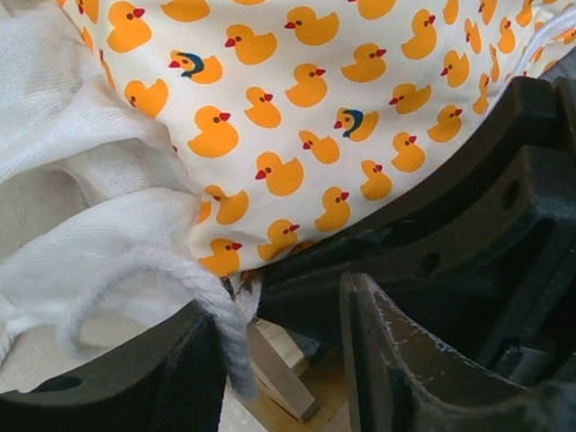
* **point (x=28, y=283) camera range:** 0.186 m
* **depth of point (x=515, y=117):** 0.132 m
* **shallower of point (x=325, y=385) and point (x=408, y=290):** point (x=408, y=290)
